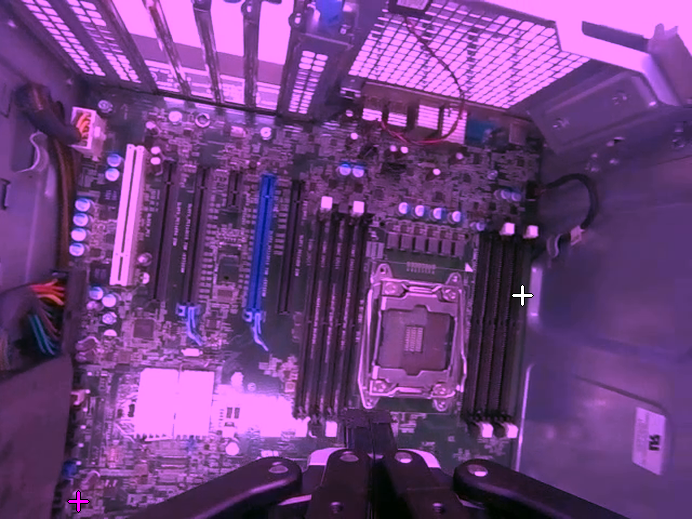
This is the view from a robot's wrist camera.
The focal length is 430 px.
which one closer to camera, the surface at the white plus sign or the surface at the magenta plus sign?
the surface at the magenta plus sign
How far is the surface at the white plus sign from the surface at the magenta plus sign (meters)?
0.334 meters
